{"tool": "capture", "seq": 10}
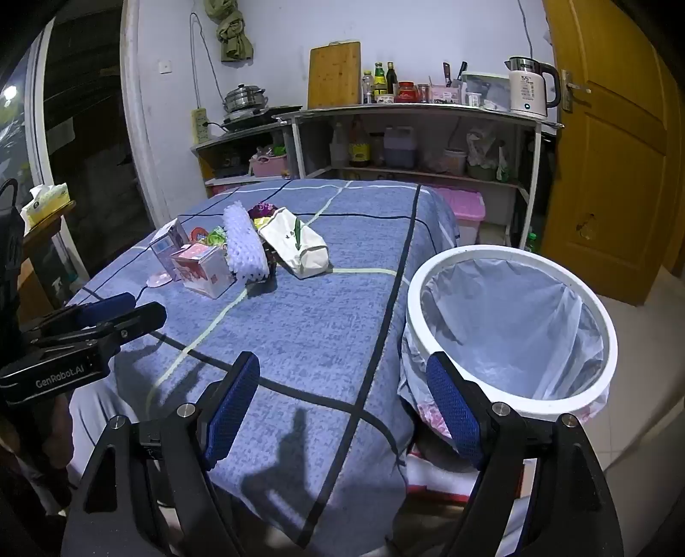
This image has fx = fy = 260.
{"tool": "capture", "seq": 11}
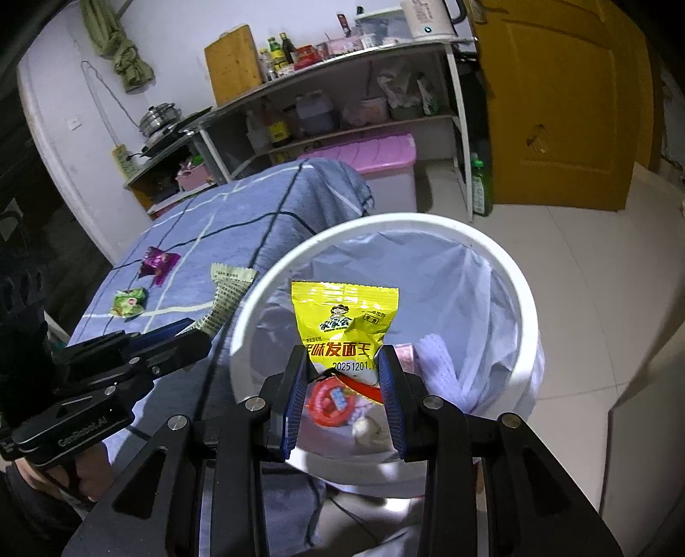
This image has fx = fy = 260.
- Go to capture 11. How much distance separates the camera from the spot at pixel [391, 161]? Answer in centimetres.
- 81.1 cm
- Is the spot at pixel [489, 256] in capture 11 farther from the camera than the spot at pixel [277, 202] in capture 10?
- no
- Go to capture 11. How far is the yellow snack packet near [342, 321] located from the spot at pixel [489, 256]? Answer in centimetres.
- 15.1 cm
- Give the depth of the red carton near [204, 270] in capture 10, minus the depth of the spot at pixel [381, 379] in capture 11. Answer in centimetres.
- 14.5 cm
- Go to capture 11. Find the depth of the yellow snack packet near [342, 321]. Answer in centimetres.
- 11.7 cm
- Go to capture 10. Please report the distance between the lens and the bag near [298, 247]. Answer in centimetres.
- 29.2 cm
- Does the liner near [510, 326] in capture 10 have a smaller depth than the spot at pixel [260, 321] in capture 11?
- no
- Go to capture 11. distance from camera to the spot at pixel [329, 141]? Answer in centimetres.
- 112.6 cm
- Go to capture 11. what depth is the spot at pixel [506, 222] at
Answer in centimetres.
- 90.0 cm
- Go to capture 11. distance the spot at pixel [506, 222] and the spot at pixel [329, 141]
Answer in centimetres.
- 87.8 cm
